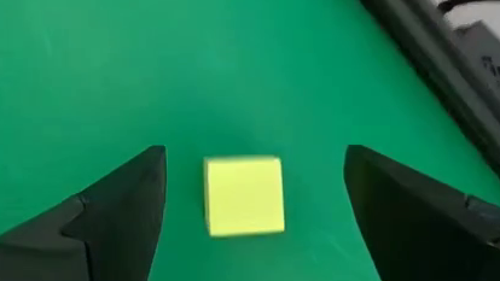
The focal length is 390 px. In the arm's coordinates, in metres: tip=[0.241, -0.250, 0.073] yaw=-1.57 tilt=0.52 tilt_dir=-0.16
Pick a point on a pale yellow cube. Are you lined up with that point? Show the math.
Pale yellow cube: at (244, 181)
Spot straight below the gripper: (235, 159)
Error right in the picture ≈ 0.004 m
Error up in the picture ≈ -0.008 m
Picture right, in the arm's axes = (cos(yaw), sin(yaw)) = (cos(-1.57), sin(-1.57)) = (0.001, -1.000)
Picture up, in the arm's axes = (-sin(yaw), cos(yaw)) = (1.000, 0.001)
Move = error right × picture right + error up × picture up = 0.004 × (0.001, -1.000) + (-0.008) × (1.000, 0.001) = (-0.008, -0.004) m
Target = tip + move = (0.241, -0.250) + (-0.008, -0.004) = (0.233, -0.254) m
Length of the move = √((-0.008)² + (-0.004)²) = 0.009 m
Lined up (within 0.02 m)? 0.009 < 0.02, so yes
